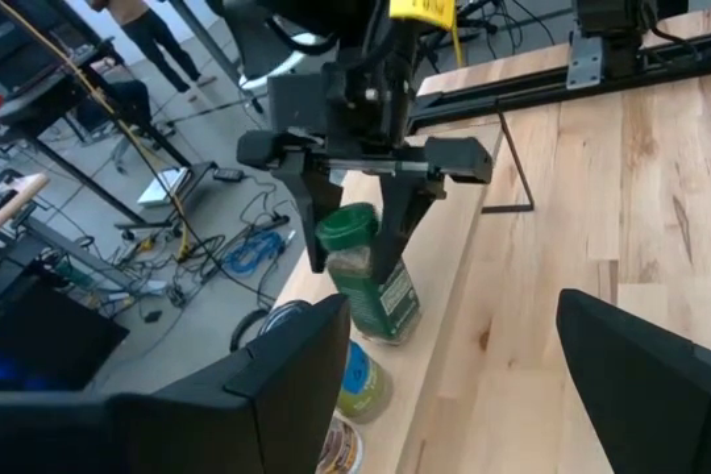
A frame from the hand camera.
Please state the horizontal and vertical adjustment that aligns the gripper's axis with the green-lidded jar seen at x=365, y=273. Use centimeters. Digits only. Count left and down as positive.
(4.8, 6.7)
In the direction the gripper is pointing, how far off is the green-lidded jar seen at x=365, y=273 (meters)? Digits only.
0.174
